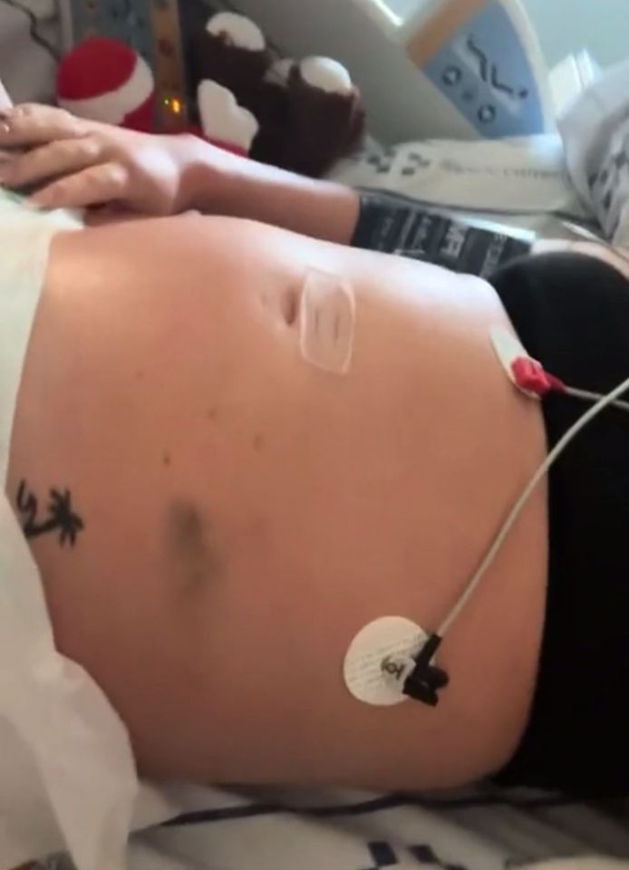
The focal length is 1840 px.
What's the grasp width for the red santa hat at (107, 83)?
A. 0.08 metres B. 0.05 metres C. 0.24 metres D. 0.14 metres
A
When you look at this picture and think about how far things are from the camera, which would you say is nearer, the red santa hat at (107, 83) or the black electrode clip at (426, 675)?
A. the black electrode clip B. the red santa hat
A
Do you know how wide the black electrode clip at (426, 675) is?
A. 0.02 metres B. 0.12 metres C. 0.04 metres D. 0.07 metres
A
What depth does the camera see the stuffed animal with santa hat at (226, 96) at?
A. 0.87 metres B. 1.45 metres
B
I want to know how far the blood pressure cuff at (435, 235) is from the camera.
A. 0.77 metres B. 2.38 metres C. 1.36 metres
C
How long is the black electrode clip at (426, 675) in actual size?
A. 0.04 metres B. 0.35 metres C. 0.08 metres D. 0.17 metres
A
